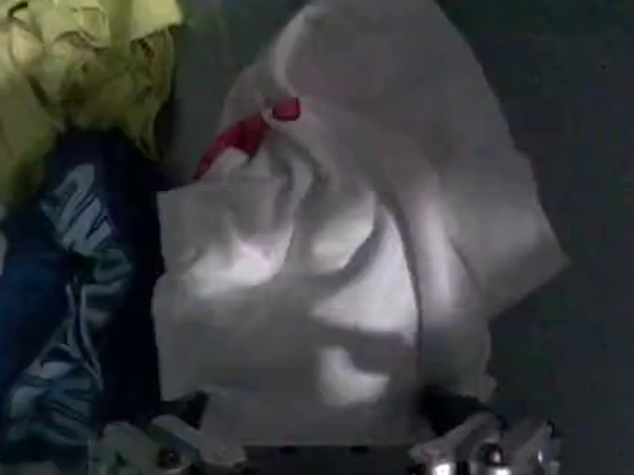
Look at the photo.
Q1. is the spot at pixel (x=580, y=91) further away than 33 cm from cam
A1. No

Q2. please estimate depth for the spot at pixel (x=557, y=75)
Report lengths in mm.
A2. Maybe 245 mm.

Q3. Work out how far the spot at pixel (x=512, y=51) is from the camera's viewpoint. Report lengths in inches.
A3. Close to 10.0 in.

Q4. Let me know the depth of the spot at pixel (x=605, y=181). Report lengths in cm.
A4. Maybe 23.3 cm.

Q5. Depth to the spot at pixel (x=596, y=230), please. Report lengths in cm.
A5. 23.3 cm, roughly.

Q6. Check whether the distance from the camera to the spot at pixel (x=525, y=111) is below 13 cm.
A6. No

